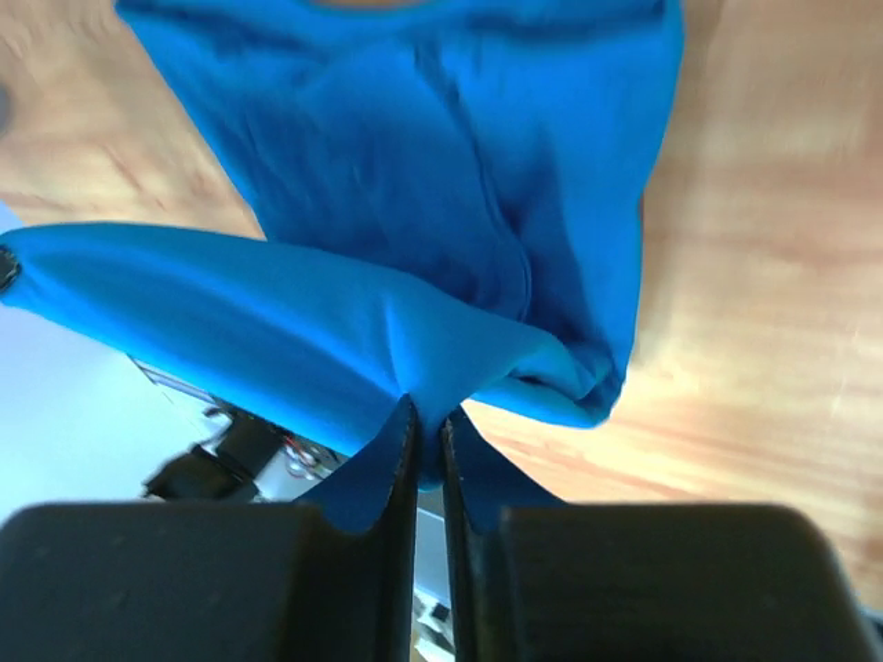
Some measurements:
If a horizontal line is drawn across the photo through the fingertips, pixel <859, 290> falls above it.
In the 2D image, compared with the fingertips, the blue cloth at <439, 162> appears higher.
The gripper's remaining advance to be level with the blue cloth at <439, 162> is 4.6 inches.
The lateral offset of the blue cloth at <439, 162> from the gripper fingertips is 0.1 inches to the right.
